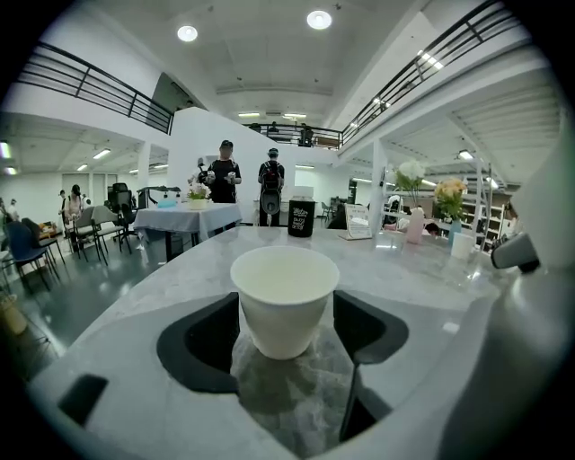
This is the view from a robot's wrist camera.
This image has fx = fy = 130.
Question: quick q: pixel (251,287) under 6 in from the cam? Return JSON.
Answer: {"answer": true}

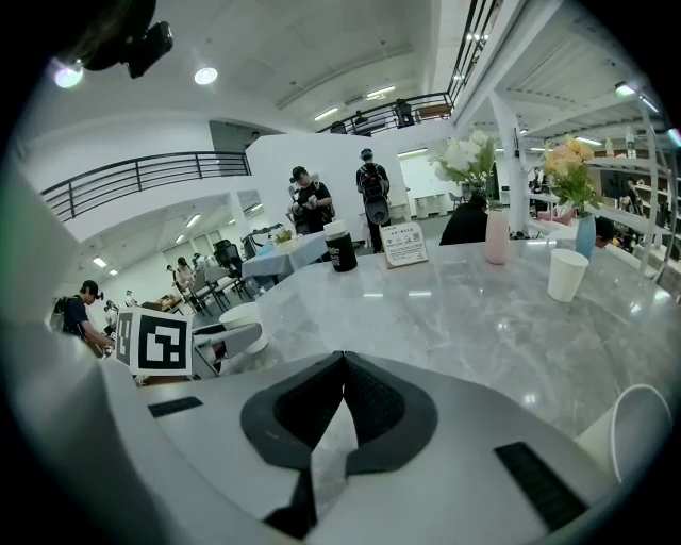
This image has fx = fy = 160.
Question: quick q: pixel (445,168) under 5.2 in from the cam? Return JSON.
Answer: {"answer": false}

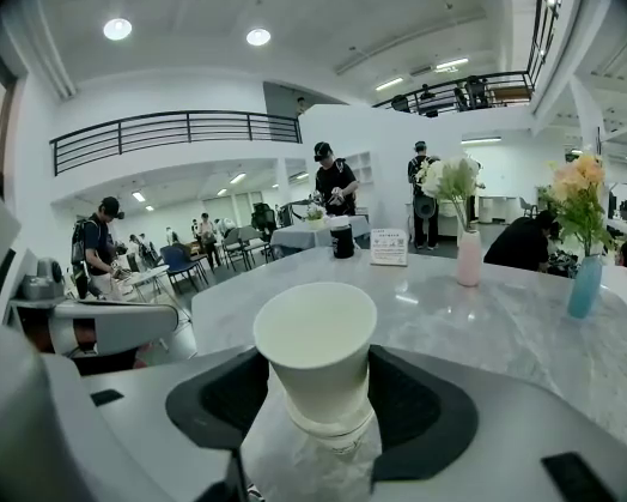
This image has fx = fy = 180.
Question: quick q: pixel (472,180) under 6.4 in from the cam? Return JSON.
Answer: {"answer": false}

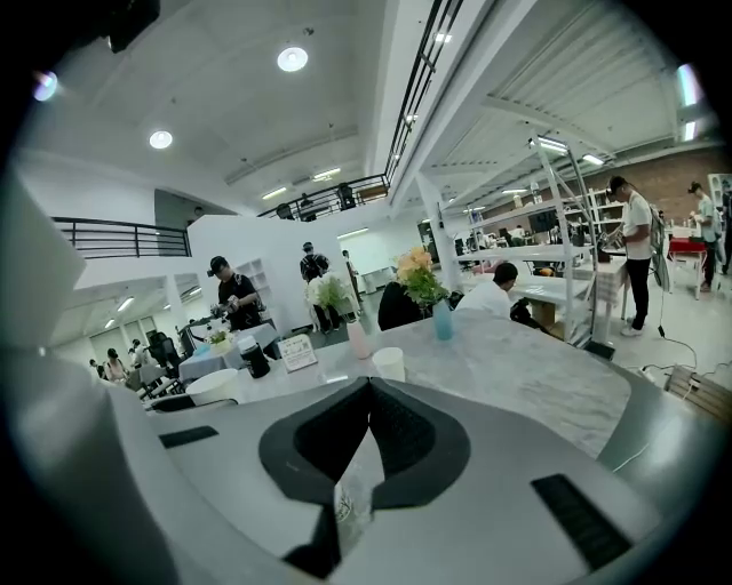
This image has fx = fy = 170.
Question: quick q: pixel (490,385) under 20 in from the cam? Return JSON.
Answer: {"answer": true}

